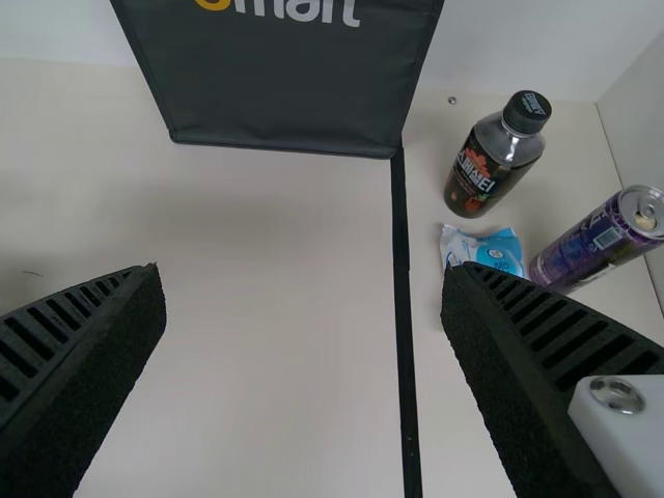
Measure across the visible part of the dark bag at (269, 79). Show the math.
Real span ≈ 28.7 cm
Endpoints: (145, 79), (417, 79)
Span in pixels = 417 − 145 = 272 px
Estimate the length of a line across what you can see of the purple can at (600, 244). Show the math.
Real span ≈ 5.6 cm
Endpoints: (586, 216), (613, 267)
Span in pixels = √((613 − 586)² + (267 − 216)²) = 58 px
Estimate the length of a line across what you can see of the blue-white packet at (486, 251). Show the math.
Real span ≈ 8.7 cm
Endpoints: (440, 249), (522, 253)
Span in pixels = √((522 − 440)² + (253 − 249)²) = 82 px
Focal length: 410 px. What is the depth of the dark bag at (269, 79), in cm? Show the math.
Depth = focal length × real span / span in pixels = 410 × 28.7 / 272 = 43.3 cm
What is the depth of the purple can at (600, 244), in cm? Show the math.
Depth = focal length × real span / span in pixels = 410 × 5.6 / 58 = 39.6 cm
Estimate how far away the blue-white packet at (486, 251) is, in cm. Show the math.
Depth = focal length × real span / span in pixels = 410 × 8.7 / 82 = 43.5 cm
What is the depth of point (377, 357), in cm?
42.7
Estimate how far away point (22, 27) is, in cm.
52.1
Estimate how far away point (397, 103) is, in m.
0.457
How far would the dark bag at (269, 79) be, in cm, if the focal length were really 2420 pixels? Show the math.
Depth = focal length × real span / span in pixels = 2420 × 28.7 / 272 = 255.3 cm
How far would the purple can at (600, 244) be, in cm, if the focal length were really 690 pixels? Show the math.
Depth = focal length × real span / span in pixels = 690 × 5.6 / 58 = 66.6 cm
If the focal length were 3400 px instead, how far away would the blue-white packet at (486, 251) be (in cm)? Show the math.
Depth = focal length × real span / span in pixels = 3400 × 8.7 / 82 = 360.7 cm
